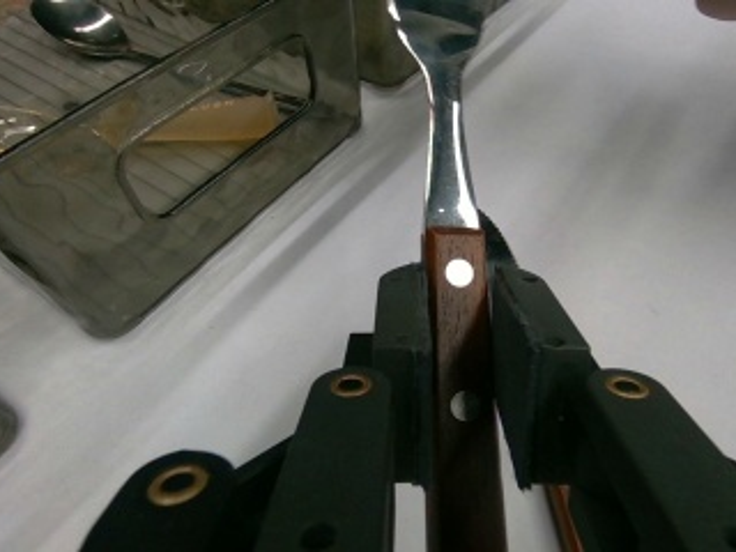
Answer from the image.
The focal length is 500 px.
<question>Depth to point <320, 318>, please.</question>
<answer>18.1 centimetres.</answer>
<question>Give me the depth of point <587, 28>.</question>
<answer>28.7 centimetres.</answer>
<question>What distance separates point <523, 198> from the camera?</question>
<answer>21.0 centimetres.</answer>
<question>How far away does point <684, 212> sit from the point where this was shot?</question>
<answer>20.1 centimetres.</answer>
<question>What's nearer the camera in this picture, point <424, 141> or point <530, 42>?</question>
<answer>Point <424, 141>.</answer>
